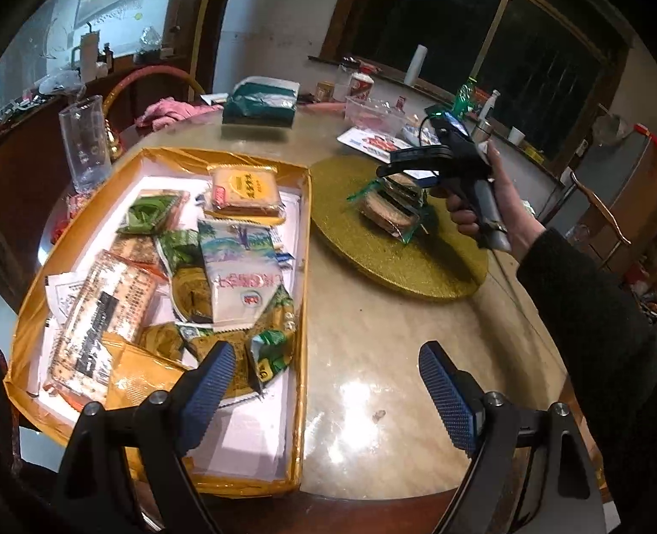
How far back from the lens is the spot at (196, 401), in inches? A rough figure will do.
3 in
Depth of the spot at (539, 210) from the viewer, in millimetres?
1390 mm
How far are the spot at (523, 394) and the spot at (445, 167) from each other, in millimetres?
313 mm
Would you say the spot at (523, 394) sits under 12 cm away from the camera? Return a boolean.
false
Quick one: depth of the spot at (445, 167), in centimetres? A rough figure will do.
28 cm
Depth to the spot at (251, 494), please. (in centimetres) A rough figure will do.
9 cm
